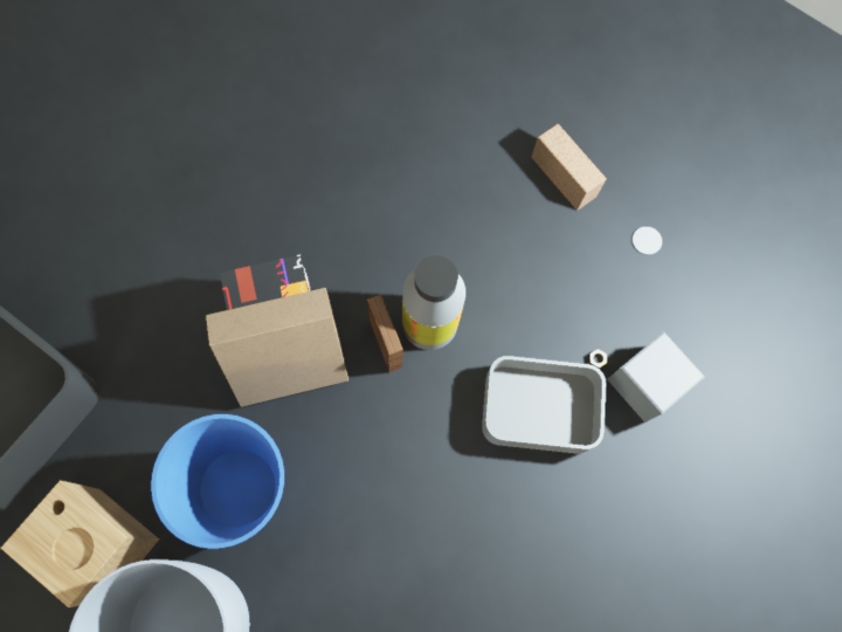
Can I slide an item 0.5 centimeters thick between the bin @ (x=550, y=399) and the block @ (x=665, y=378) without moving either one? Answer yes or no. Yes
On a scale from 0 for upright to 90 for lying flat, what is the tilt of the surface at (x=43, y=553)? 90 degrees
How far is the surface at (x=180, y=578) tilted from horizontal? 0 degrees
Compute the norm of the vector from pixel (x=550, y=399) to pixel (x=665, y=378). 9.2 centimeters
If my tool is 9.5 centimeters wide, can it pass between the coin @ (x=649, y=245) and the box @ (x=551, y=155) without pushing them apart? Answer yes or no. No
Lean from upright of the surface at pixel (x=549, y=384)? 90 degrees
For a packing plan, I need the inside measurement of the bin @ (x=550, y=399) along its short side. 6.1 centimeters
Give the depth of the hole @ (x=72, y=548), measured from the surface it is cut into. 0.4 centimeters
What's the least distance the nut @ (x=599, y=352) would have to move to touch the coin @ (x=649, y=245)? 9.7 centimeters
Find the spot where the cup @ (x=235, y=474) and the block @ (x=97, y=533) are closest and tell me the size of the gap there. 2.4 centimeters
